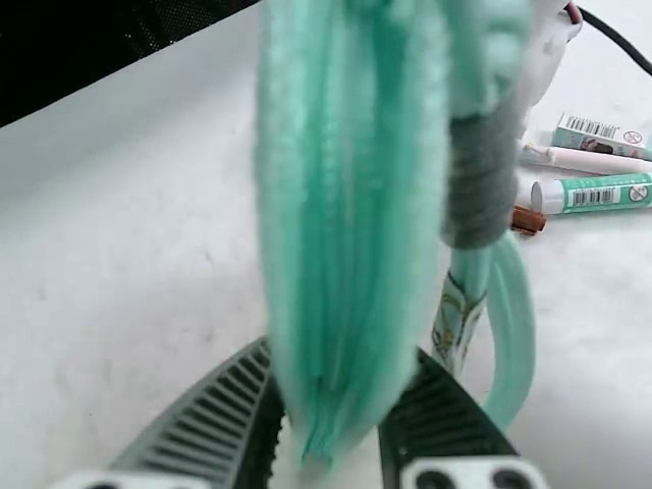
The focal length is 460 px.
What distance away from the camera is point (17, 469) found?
0.771 ft

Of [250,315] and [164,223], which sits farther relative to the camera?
[164,223]

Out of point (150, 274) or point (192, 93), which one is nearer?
point (150, 274)

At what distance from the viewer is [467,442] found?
88 millimetres

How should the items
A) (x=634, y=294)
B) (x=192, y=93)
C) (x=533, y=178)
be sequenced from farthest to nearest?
(x=192, y=93), (x=533, y=178), (x=634, y=294)

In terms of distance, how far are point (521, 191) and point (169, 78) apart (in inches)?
11.76

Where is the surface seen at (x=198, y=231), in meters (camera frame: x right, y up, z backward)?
(-0.084, 0.010, -0.303)

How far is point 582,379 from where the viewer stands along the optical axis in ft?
0.729

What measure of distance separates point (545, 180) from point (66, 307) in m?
0.298

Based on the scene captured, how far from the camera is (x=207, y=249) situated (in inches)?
11.60

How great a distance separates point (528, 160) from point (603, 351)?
0.127 metres

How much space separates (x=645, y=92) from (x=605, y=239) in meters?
0.133

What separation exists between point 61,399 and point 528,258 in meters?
0.270

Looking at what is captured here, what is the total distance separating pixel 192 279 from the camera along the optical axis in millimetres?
284

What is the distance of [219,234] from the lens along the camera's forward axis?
300 mm

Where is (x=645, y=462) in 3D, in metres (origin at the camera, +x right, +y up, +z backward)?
(0.140, -0.094, -0.200)

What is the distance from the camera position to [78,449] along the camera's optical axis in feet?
0.777

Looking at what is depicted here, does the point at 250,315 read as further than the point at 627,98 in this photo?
No

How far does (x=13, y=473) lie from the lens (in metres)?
0.234

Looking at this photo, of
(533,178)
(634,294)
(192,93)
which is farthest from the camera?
(192,93)

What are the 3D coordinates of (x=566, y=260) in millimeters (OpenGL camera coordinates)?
(134, -7, -257)

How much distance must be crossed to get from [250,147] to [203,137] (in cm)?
4.1

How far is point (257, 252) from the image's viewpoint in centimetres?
28.7
